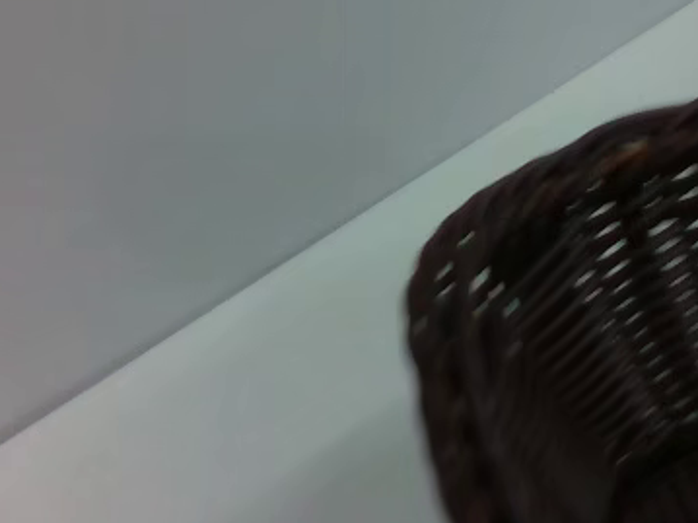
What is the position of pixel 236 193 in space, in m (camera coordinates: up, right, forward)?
(0.030, -0.050, 0.528)

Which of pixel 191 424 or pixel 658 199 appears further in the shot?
pixel 191 424

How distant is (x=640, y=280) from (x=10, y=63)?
23.6 centimetres

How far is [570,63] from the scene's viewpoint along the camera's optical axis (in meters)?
0.585

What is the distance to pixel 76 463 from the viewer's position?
0.540 meters

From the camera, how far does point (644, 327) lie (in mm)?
414

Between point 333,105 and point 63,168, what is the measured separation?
12.1 cm

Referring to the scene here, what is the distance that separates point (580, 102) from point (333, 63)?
0.147 meters

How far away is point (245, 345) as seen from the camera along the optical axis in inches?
21.68

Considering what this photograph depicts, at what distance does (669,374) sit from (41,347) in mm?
274

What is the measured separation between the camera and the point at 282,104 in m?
0.506

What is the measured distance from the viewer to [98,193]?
49.0 centimetres

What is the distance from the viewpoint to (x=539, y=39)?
0.560 meters

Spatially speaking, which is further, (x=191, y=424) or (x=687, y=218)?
(x=191, y=424)

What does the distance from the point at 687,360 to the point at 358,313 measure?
0.533 ft

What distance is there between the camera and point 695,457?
1.456 ft

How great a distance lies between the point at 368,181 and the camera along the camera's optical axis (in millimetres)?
567

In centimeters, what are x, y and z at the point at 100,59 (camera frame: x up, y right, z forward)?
(7.6, -9.4, 44.8)

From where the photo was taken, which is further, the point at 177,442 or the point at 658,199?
the point at 177,442

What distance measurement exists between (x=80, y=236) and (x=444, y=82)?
17.8 centimetres

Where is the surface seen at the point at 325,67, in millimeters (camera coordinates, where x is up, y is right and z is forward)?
(83, -10, 505)
